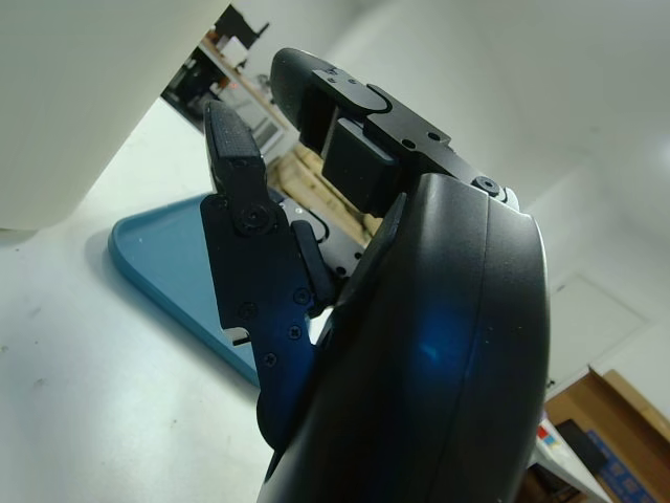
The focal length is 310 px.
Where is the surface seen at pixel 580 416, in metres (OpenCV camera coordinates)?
(2.178, 1.445, 2.614)

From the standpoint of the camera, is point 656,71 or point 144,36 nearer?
point 144,36

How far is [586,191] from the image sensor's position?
3.367 m

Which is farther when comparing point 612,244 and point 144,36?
point 612,244

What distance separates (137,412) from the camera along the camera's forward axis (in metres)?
0.152

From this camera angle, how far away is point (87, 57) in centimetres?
12.3

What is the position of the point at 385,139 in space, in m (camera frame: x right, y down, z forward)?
(0.018, -0.031, 0.092)

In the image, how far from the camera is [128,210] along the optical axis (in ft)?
0.808

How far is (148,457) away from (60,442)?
3.7cm

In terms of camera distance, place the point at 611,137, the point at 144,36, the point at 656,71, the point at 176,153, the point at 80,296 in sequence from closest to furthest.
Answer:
the point at 144,36
the point at 80,296
the point at 176,153
the point at 656,71
the point at 611,137

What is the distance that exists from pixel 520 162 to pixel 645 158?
3.759ft

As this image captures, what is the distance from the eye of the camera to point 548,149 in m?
3.622

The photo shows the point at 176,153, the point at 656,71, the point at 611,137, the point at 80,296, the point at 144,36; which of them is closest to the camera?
the point at 144,36

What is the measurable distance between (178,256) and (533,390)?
245 millimetres

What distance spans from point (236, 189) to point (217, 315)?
174 millimetres

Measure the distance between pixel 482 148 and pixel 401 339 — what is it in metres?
4.330

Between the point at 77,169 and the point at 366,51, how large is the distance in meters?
4.011

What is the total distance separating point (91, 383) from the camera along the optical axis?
0.145m

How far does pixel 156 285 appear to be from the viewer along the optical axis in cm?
20.9

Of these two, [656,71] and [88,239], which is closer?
[88,239]

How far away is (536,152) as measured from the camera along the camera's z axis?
3.705m

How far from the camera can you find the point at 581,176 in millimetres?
3333

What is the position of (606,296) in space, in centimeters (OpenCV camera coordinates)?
(290.8, 51.3, 318.7)
